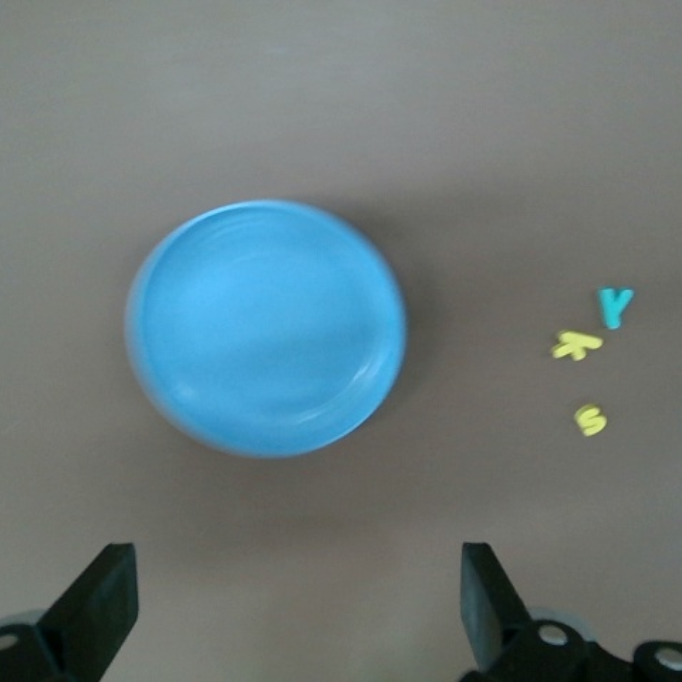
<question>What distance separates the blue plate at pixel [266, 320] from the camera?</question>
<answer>42.0 cm</answer>
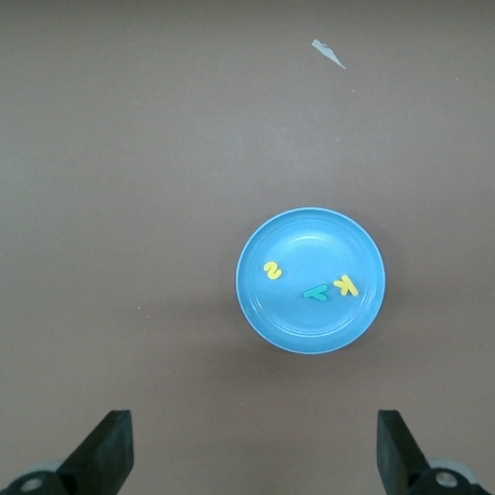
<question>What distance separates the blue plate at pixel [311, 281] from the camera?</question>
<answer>57.0 cm</answer>
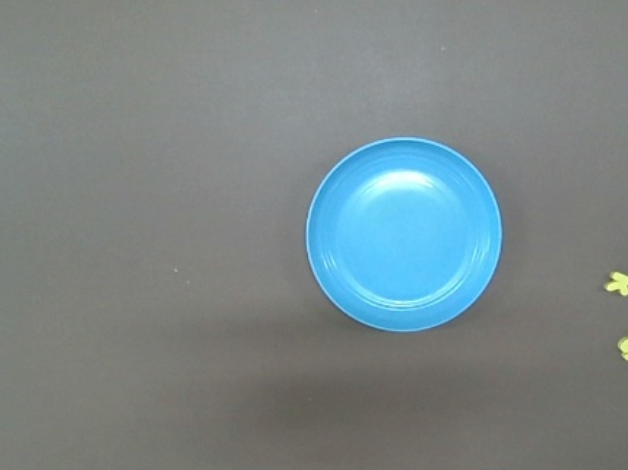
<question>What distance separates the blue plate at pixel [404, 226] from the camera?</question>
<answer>58.4 cm</answer>
